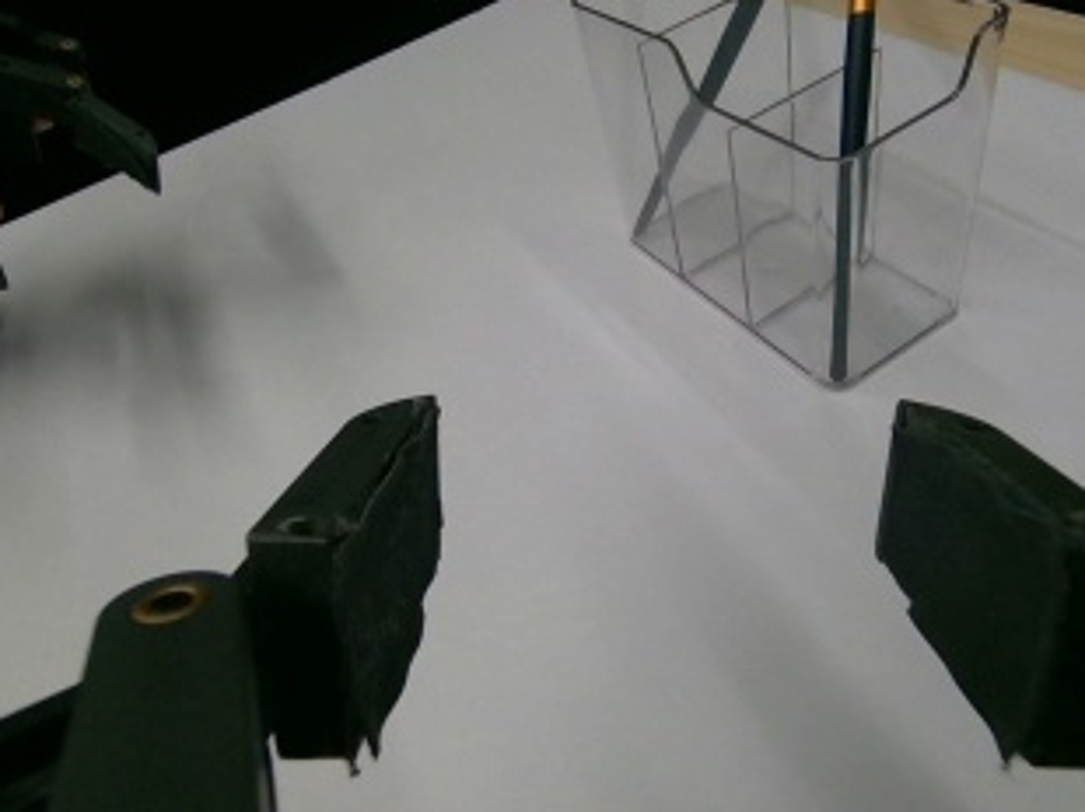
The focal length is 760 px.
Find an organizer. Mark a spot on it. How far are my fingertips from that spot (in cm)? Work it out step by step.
Where the fingertips would meet: at (647, 436), depth ~ 11.2 cm
Organizer: at (813, 236), depth ~ 20.9 cm
Ahead = object depth - fingertip depth = 20.9 - 11.2 = 9.7 cm
Right of the fingertips ~ 5.3 cm
Down from the fingertips ~ -4.9 cm
Straight-line distance = sqrt(ahead**2 + right**2 + down**2) = sqrt(9.7**2 + 5.3**2 + (-4.9)**2) = 12.1 cm
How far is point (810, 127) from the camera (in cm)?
23.0
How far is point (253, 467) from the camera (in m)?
0.290
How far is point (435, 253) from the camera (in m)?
0.359
